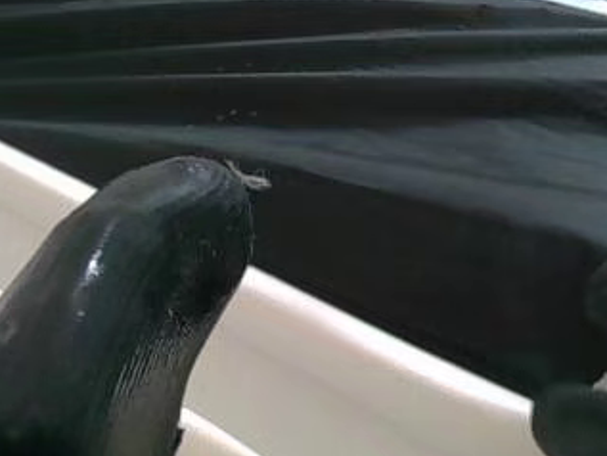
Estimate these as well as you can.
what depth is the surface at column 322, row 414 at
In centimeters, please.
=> Approx. 21.5 cm
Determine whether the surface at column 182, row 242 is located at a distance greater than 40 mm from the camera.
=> Yes
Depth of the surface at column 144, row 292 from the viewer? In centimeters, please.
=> Approx. 7.2 cm
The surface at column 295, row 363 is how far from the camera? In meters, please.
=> Approx. 0.226 m
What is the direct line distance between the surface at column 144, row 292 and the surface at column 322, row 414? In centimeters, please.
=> Approx. 15.1 cm
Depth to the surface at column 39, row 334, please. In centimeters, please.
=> Approx. 6.5 cm
